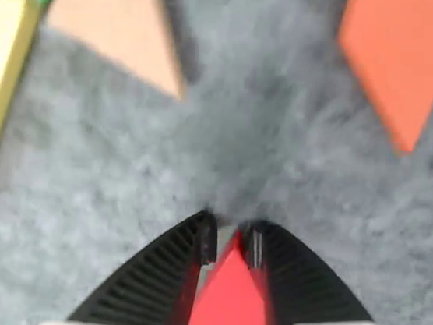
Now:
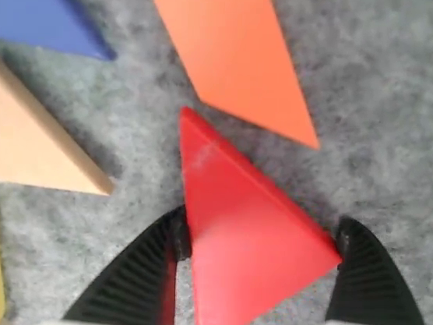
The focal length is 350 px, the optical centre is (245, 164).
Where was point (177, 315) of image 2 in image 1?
hidden
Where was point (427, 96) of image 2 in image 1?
out of view
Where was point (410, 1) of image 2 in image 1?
out of view
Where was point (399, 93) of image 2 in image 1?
out of view
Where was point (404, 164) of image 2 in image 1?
out of view
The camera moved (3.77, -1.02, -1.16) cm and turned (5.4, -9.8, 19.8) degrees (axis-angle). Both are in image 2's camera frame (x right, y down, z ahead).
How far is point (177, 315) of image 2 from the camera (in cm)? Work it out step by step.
Same point in image 1: hidden, so can't triangulate
Depth ≈ 13.9 cm
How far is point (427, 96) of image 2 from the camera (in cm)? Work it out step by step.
Same point in image 1: out of view, so can't triangulate
Depth ≈ 9.9 cm
